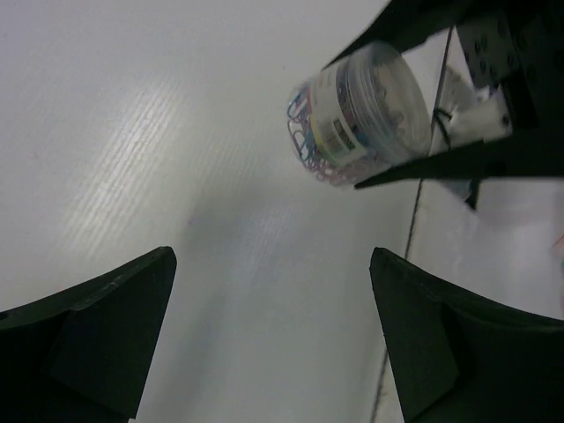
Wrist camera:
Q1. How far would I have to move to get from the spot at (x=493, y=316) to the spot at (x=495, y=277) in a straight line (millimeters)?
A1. ~514 mm

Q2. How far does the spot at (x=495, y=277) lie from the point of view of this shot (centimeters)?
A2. ~50 cm

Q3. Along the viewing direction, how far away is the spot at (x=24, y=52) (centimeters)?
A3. ~26 cm

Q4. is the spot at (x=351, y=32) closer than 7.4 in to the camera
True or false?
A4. false

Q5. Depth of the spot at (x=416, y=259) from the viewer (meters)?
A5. ~0.43 m

